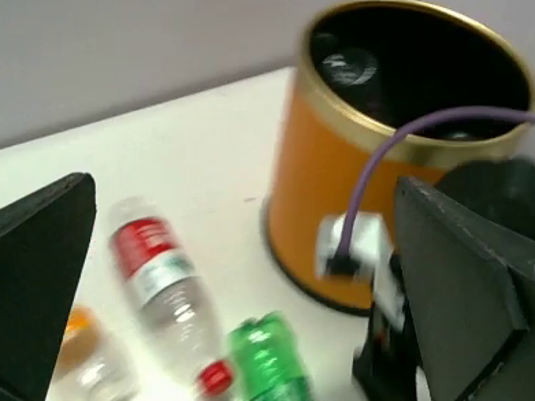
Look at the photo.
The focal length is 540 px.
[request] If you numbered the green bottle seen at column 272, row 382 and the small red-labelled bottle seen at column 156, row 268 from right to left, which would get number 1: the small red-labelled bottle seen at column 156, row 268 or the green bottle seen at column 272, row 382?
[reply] the green bottle
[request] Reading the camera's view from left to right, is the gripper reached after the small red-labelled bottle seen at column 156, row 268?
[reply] yes
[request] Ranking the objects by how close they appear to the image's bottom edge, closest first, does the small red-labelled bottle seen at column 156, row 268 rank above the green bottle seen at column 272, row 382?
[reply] no
